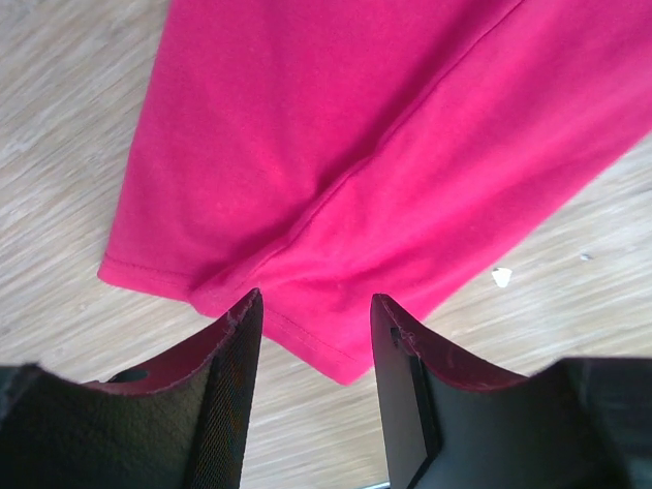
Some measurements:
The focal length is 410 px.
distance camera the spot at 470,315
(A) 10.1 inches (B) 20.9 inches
A
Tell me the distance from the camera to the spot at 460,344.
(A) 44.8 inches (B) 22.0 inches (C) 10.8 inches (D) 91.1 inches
C
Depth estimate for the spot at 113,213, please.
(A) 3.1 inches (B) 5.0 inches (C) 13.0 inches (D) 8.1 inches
D
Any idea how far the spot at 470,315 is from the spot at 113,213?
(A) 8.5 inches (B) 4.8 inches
A
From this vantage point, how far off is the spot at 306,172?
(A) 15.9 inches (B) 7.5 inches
B
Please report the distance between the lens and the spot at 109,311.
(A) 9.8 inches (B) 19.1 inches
A
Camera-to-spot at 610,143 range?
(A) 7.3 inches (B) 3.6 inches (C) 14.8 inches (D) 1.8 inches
A
